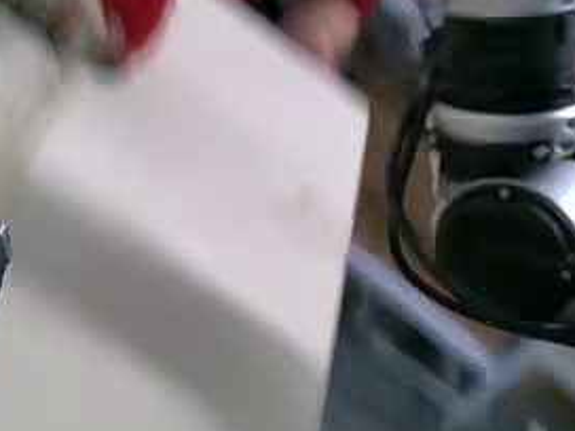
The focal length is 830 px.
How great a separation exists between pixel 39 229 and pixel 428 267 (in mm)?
186

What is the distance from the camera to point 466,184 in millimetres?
379

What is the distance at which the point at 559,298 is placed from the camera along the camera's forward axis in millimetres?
366

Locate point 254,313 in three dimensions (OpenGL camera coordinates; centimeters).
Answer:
(-1.6, -4.6, -39.0)

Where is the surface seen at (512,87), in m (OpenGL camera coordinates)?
(0.096, 0.055, -0.365)

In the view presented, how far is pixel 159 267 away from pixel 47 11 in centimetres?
16.9

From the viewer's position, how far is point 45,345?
0.290 m

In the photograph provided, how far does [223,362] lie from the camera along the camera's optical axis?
352mm

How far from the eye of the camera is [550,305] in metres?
0.369

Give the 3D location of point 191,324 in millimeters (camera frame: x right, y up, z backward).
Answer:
(-41, -46, -355)

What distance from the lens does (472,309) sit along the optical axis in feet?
1.275

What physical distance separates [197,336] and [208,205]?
0.098 meters

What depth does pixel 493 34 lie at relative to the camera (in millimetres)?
359

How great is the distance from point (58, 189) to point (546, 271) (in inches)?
8.37

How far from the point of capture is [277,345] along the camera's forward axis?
15.10 inches

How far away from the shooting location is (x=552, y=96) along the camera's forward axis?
0.365m
